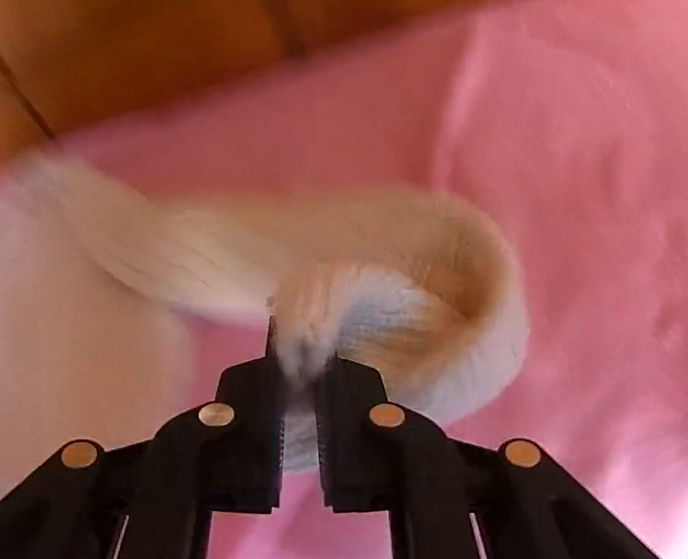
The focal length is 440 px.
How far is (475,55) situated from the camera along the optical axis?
0.465 m

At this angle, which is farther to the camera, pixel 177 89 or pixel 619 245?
pixel 177 89

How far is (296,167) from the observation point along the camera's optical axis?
440 mm

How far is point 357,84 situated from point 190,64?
0.225 m

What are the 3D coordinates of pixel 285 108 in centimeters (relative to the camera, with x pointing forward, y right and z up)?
(50.1, -6.8, 20.3)

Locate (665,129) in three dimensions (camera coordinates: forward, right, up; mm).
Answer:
(340, 324, 133)

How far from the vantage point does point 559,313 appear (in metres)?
0.289

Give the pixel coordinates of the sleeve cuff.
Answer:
(407, 316)

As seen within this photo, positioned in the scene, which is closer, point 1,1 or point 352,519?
point 352,519

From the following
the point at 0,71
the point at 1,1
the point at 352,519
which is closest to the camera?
the point at 352,519

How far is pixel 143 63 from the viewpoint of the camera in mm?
494

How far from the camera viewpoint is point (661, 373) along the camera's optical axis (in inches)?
9.46

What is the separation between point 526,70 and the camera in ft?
1.412

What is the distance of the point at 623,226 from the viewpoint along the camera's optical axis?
308 millimetres

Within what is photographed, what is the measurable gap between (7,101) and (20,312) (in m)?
0.335

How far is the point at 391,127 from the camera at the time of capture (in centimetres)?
43.8

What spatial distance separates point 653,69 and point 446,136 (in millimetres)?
286

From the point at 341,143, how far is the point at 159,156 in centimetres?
24.4
